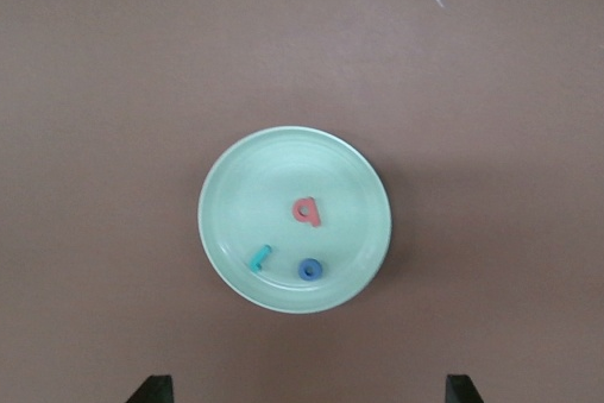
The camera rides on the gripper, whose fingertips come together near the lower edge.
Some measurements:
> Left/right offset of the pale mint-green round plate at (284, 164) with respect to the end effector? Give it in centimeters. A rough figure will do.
5 left
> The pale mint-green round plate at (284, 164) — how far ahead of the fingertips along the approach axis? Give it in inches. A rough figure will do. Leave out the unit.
13
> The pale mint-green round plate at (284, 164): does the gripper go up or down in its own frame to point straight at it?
up
